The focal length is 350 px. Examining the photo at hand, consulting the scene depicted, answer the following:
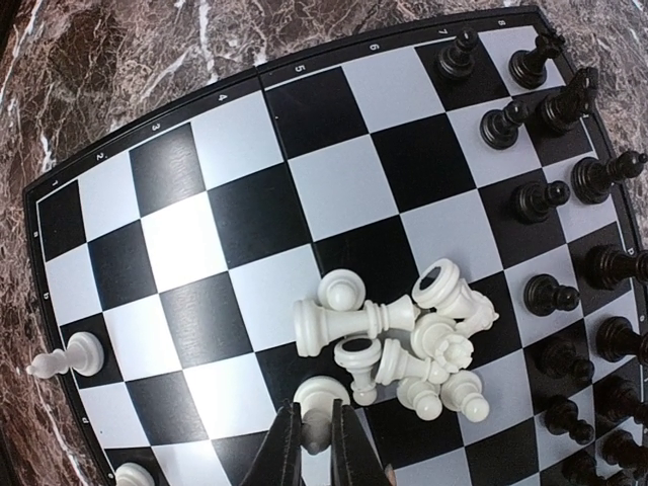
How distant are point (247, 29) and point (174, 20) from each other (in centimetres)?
4.7

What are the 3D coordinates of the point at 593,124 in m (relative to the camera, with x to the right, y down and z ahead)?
(0.124, -0.053, 0.113)

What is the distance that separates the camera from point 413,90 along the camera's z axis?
12.2cm

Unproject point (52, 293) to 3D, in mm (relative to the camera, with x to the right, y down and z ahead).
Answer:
(-126, 24, 133)

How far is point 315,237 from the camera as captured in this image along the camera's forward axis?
4.80 inches

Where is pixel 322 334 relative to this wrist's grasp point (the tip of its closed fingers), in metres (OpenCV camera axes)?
(0.002, -0.024, 0.012)

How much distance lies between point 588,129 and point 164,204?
183 mm

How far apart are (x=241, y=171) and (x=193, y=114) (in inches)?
1.35

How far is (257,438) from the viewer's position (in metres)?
0.119

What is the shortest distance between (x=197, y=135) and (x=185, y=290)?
6.1 centimetres

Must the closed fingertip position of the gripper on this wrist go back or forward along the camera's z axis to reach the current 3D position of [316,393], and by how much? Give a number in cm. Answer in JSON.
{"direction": "forward", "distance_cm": 1.8}

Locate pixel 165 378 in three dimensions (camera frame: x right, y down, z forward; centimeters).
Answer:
(-6.0, 5.4, 12.4)

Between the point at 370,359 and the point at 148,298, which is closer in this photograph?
the point at 370,359

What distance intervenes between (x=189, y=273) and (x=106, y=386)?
0.069m

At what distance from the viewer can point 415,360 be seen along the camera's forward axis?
0.106m

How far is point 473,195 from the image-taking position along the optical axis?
117 millimetres

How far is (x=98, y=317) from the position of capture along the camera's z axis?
129 millimetres

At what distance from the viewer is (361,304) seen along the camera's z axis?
11.3 centimetres

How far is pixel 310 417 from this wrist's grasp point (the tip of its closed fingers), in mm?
3

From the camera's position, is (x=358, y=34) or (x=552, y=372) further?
(x=358, y=34)

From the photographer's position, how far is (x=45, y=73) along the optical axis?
0.162 metres

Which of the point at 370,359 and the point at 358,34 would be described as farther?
the point at 358,34

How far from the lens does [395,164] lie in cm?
12.1

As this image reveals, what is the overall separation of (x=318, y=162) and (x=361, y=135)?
1.9cm

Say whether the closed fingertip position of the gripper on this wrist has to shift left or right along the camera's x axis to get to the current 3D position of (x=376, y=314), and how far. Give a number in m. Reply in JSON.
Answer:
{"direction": "right", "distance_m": 0.019}
